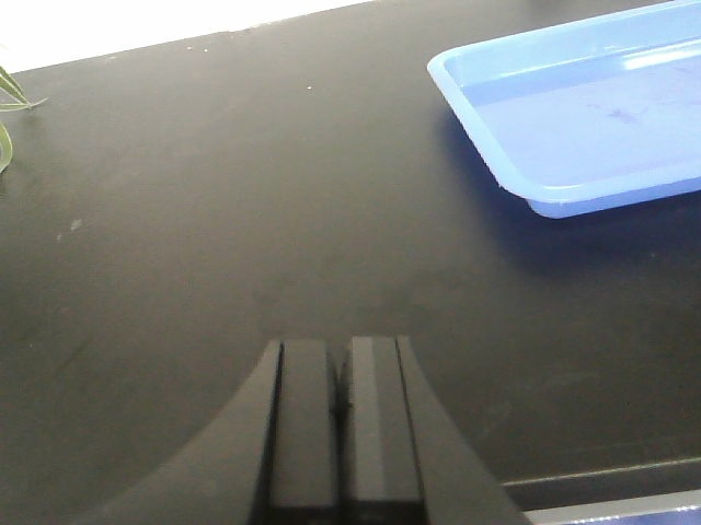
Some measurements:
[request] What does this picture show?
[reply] It shows a gripper pointing out over a dark surface that has an empty-looking blue tray on it and a bit of something green and leaf-like at the side.
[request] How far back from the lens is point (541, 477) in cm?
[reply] 21.2 cm.
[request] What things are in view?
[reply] A blue tray, a dark surface, some green leaf-like strips and a pair of gripper fingers.
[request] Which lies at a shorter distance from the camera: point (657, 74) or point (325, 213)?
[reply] Point (325, 213).
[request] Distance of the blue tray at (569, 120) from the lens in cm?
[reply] 41.3 cm.
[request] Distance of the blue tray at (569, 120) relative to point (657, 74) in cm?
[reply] 10.1 cm.
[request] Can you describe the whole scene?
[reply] A shallow light blue tray with rounded corners sits on a dark surface at the upper right, partly cut off by the edge of the photo. Thin green, leaf-like strips poke in at the left edge, and the area beyond the surface at the top left is bright white. The two dark fingers of a gripper reach in from the bottom.
